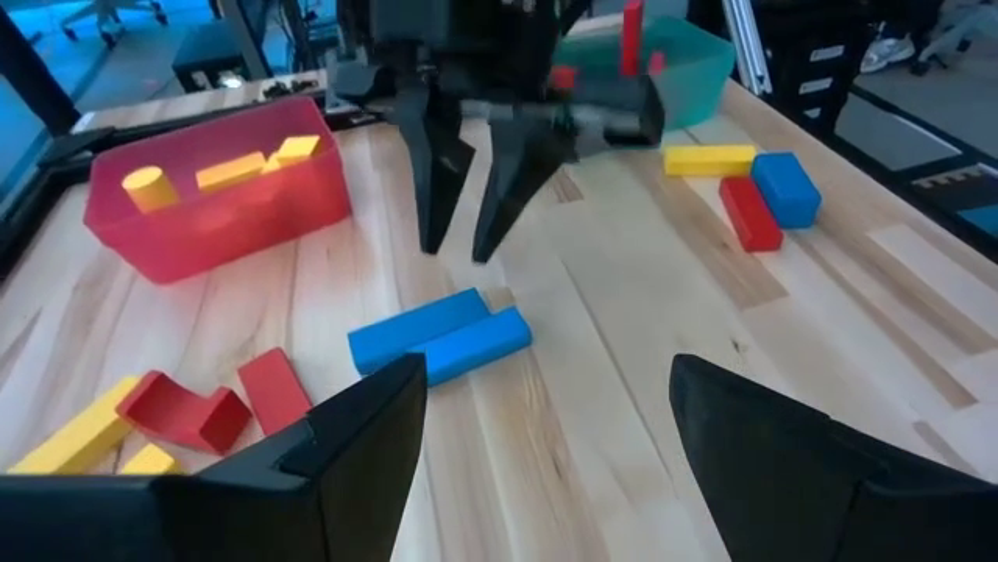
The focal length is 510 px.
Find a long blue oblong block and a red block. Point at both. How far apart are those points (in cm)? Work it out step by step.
Long blue oblong block: at (496, 336), depth ≈ 31.6 cm
Red block: at (760, 234), depth ≈ 35.9 cm
Offset across the image ≈ 19.9 cm
Depth offset = 35.9 - 31.6 = 4.3 cm
Distance = √(offset across the image² + depth offset²) = √(19.9² + 4.3²) = 20.4 cm
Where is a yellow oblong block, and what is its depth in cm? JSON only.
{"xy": [78, 445], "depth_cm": 28.4}
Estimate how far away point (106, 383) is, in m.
0.33
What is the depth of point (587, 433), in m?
0.28
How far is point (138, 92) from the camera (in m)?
2.72
